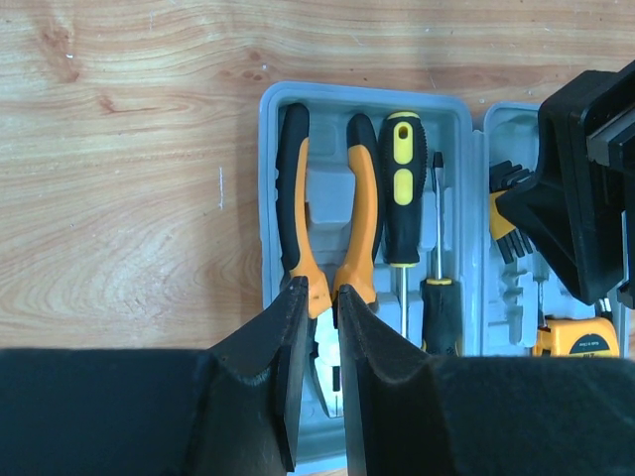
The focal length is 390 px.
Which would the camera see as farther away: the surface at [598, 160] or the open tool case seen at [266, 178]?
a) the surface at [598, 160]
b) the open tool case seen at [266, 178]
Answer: b
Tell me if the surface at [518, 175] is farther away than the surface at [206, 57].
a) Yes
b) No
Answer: a
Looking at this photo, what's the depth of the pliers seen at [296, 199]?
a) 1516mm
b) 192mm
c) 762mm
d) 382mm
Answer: b
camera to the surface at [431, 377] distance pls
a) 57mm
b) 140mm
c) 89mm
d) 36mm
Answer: d
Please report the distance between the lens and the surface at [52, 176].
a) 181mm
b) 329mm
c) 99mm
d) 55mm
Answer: a
